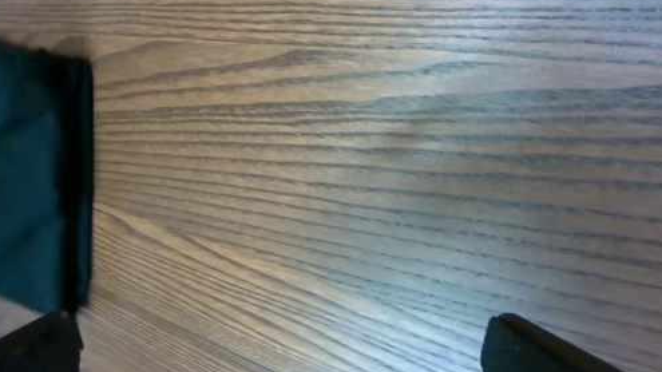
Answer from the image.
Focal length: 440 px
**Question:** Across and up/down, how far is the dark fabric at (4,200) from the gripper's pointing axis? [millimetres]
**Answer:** Left: 224 millimetres / down: 91 millimetres.

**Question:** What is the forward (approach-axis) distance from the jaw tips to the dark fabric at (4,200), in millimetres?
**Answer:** 235 millimetres.

